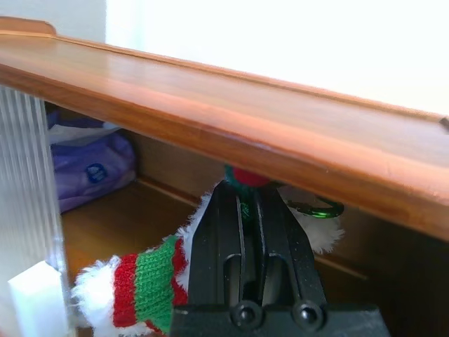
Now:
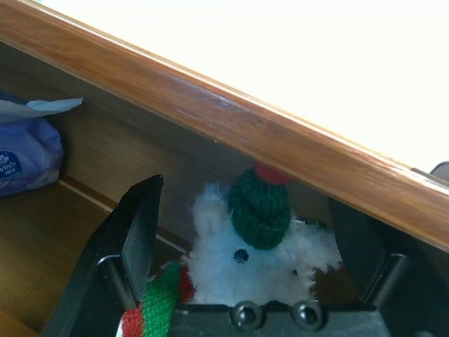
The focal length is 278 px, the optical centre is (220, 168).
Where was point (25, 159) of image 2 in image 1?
[109, 166]
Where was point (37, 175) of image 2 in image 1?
[119, 177]
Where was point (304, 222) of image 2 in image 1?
moved
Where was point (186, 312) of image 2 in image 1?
on the gripper
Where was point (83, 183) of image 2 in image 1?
[153, 178]
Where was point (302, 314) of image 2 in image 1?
on the gripper
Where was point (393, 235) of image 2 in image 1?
on the gripper
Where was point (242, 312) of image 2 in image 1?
on the gripper
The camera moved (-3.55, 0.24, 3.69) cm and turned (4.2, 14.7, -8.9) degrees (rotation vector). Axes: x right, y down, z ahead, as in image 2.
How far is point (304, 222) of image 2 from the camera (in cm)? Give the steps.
Match in image 1: it moved, so can't triangulate
Depth ≈ 13.9 cm
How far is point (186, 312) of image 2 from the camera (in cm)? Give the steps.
Match in image 1: it moves with the camera, so can't triangulate
Depth ≈ 6.1 cm
